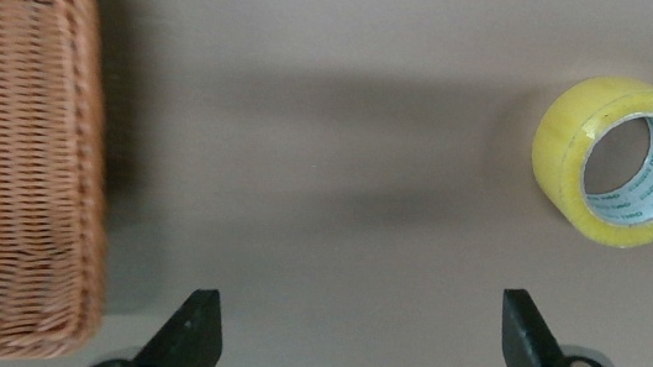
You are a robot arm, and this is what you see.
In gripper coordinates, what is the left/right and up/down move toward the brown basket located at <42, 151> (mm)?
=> Shift 216 mm to the left and 29 mm up.
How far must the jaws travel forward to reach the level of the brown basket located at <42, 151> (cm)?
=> Close to 14.4 cm.
